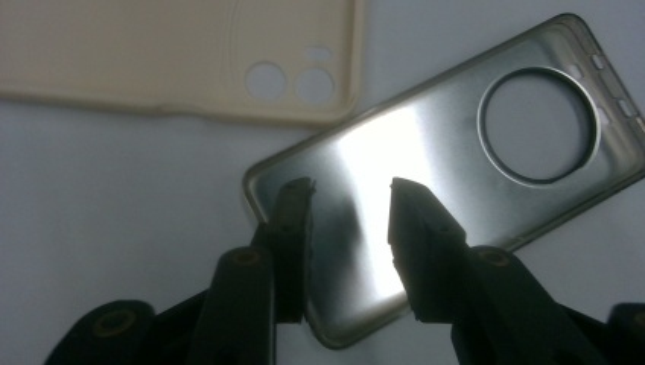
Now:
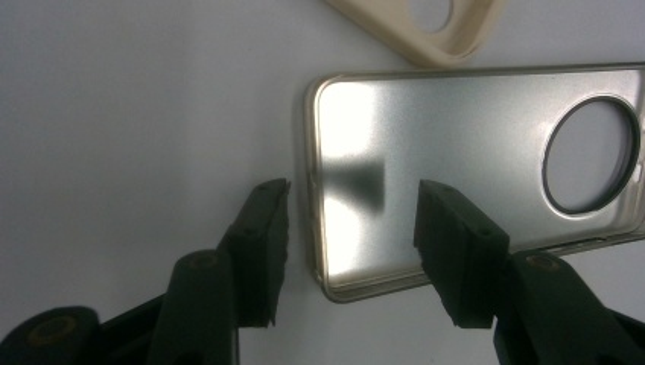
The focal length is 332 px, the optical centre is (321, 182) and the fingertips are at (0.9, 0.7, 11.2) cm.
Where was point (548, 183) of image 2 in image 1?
[508, 165]
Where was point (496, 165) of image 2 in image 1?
[444, 169]
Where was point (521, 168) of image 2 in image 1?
[469, 163]
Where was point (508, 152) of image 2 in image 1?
[450, 155]
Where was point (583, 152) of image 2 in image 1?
[529, 123]
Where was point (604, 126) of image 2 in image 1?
[537, 93]
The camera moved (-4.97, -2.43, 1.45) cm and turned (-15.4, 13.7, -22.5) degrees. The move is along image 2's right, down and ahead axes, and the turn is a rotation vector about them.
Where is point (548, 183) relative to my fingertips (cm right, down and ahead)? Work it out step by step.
Same point in image 1: (508, 165)
Lens distortion: small
Corrected for the turn = (508, 165) rotated by (15.4, -13.7, 22.5) degrees = (428, 135)
Disparity in x = 428 − 548 = -120 px
Pixels from centre = 428 − 321 = 107 px
Depth = (focal length × move right − pixels from centre × move ahead) / disparity = (332 × (-4.97) − 107 × 1.45) / (-120) = (-1650.04 − 155.15) / (-120) = -1805.19 / (-120) = 15.0 cm
Right of the camera = (x − centre x) × depth / focal length = (548 − 321) × 15.0 / 332 = 10.3 cm
Down from the camera = (y − centre y) × depth / focal length = (183 − 182) × 15.0 / 332 = 0.0 cm
Offset = (right, down, depth) − fingertips = (10.3, 0.0, 15.0) − (0.9, 0.7, 11.2) = (9.4, -0.7, 3.8) cm
Between the fingers? no
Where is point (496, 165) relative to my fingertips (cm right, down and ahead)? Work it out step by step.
Same point in image 1: (444, 169)
Lens distortion: small
Corrected for the turn = (444, 169) rotated by (15.4, -13.7, 22.5) degrees = (376, 114)
Disparity in x = 376 − 496 = -120 px
Pixels from centre = 376 − 321 = 55 px
Depth = (focal length × move right − pixels from centre × move ahead) / disparity = (332 × (-4.97) − 55 × 1.45) / (-120) = (-1650.04 − 79.75) / (-120) = -1729.79 / (-120) = 14.4 cm
Right of the camera = (x − centre x) × depth / focal length = (496 − 321) × 14.4 / 332 = 7.6 cm
Down from the camera = (y − centre y) × depth / focal length = (165 − 182) × 14.4 / 332 = -0.7 cm
Offset = (right, down, depth) − fingertips = (7.6, -0.7, 14.4) − (0.9, 0.7, 11.2) = (6.7, -1.4, 3.2) cm
Between the fingers? no
